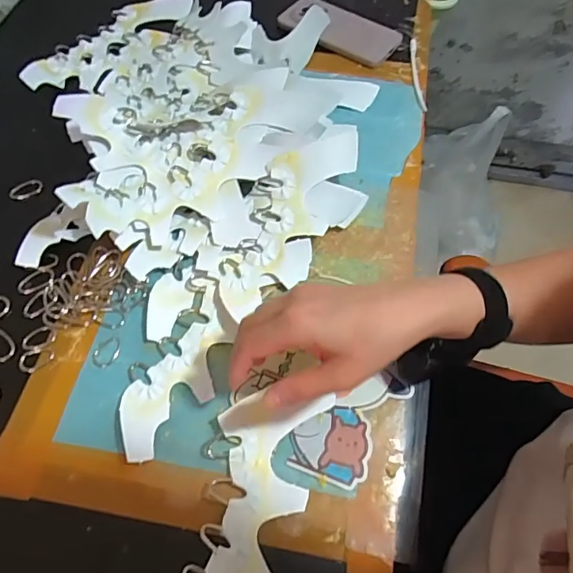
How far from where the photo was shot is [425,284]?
0.348 metres

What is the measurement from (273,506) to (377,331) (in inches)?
6.27

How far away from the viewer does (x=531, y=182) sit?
1469 millimetres

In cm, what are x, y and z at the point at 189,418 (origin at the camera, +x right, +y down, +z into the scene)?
(-8.0, 10.8, 40.5)

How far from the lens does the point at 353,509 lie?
0.373m

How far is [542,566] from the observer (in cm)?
33.6

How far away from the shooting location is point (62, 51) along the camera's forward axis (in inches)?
25.11

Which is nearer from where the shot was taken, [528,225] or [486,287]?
[486,287]

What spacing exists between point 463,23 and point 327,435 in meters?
1.154

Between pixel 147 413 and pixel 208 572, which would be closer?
pixel 208 572

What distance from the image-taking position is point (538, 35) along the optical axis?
1.187 metres

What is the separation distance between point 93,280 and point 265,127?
0.238 metres

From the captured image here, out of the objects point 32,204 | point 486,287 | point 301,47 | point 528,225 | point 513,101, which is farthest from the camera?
point 528,225

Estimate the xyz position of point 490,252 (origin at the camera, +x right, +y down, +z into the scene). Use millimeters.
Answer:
(530, -90, 1274)

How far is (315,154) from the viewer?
0.488 m

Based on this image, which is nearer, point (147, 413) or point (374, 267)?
point (147, 413)

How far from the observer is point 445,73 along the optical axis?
4.295ft

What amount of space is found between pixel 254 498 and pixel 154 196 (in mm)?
291

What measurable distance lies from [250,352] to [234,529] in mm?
128

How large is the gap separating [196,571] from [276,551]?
2.55 inches

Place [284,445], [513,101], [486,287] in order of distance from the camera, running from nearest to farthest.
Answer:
[486,287], [284,445], [513,101]

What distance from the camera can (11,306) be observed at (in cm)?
45.8

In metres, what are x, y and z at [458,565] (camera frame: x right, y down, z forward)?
(0.143, 0.231, 0.415)
